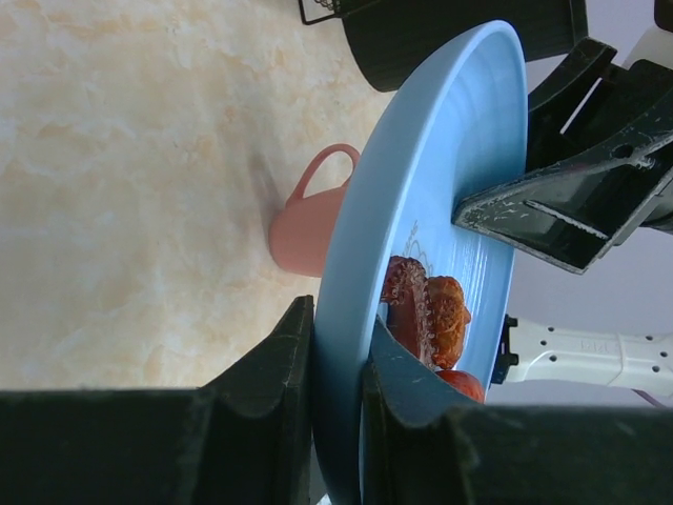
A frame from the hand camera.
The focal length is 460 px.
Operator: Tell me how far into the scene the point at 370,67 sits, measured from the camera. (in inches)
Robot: around 24.3 inches
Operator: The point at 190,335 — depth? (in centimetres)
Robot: around 32.6 centimetres
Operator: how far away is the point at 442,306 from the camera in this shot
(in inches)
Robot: around 7.0 inches
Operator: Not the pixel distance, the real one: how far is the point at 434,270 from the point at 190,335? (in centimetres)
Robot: around 19.5 centimetres
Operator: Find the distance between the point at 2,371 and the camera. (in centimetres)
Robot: around 22.1 centimetres
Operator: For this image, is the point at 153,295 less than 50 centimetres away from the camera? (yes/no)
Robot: yes
